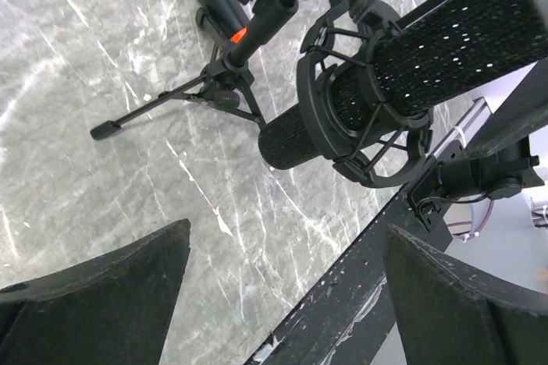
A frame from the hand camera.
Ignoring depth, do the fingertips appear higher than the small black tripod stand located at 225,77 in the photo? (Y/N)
N.

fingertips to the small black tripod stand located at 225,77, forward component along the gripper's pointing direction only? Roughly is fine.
17 cm.

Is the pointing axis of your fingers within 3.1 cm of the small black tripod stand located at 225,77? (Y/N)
N.

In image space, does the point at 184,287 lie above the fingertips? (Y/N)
N.

